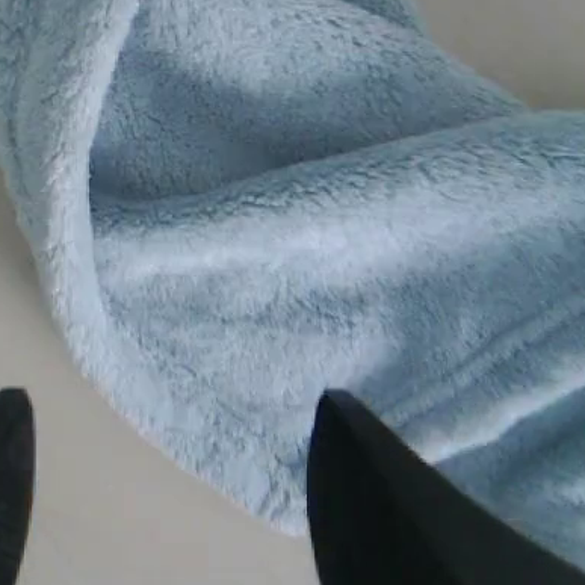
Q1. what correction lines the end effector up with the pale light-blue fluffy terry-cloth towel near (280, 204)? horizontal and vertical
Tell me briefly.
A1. 2.9 cm right and 1.0 cm up.

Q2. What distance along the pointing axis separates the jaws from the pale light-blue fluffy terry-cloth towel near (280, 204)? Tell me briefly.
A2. Approx. 9.7 cm.

